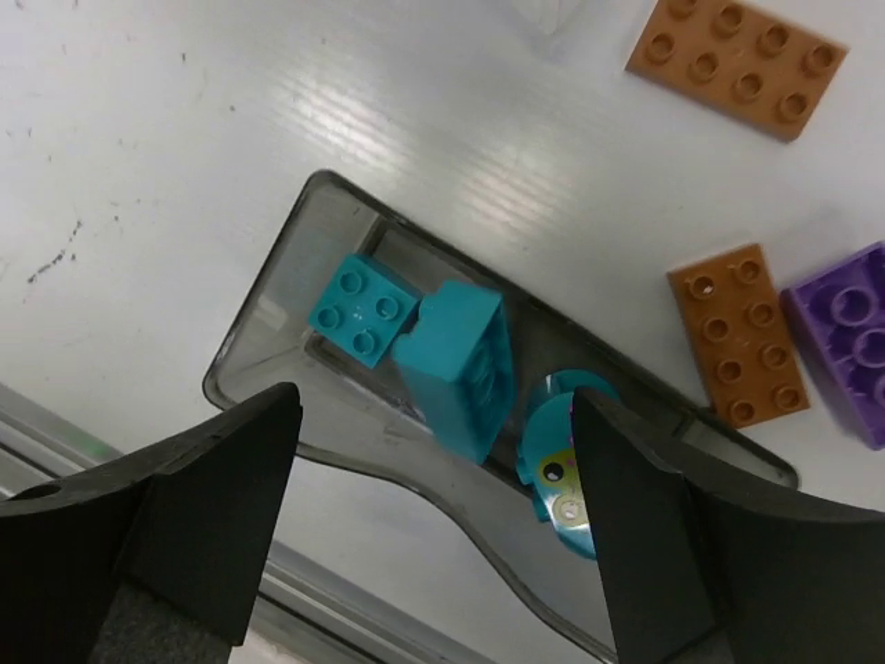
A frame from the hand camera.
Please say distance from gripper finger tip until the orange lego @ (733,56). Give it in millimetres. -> It's 152 millimetres.
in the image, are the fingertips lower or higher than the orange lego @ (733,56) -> In the image, the fingertips appear lower than the orange lego @ (733,56).
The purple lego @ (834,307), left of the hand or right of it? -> The answer is right.
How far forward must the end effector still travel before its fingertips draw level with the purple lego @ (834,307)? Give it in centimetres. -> Looks like 3.8 centimetres.
